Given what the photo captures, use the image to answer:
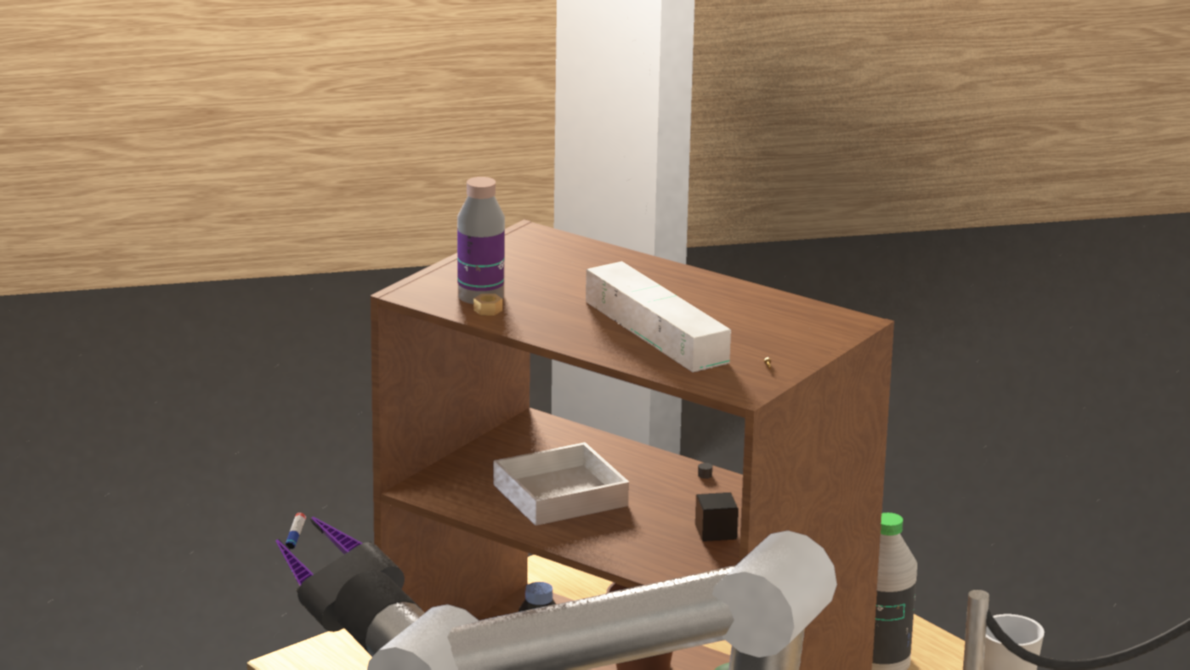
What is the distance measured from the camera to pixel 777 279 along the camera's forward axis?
21.887 feet

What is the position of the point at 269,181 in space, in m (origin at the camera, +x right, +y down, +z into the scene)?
(-0.727, -0.342, 6.541)

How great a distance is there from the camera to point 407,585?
3260 millimetres

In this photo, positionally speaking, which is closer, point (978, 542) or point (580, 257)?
point (580, 257)

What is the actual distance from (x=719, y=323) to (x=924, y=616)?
94.80 inches

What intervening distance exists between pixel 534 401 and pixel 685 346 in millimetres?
3133

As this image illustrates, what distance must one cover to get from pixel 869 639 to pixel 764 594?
54.1 cm

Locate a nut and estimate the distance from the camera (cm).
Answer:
[488, 304], 303.8 cm

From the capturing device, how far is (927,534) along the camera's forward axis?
217.92 inches

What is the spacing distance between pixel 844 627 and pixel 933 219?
12.824 feet

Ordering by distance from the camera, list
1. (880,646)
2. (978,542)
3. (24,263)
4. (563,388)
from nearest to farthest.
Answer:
(880,646) < (978,542) < (563,388) < (24,263)

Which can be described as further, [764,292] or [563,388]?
[563,388]

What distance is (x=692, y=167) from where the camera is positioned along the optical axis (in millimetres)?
6761

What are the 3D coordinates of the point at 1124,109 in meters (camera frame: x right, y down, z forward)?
(1.256, -0.535, 6.955)

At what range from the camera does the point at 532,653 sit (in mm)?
2726

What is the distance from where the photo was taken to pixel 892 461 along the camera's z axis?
5.820 metres

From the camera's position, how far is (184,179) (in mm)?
6495

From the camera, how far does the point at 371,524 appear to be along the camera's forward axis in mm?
5533

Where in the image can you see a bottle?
(480, 242)
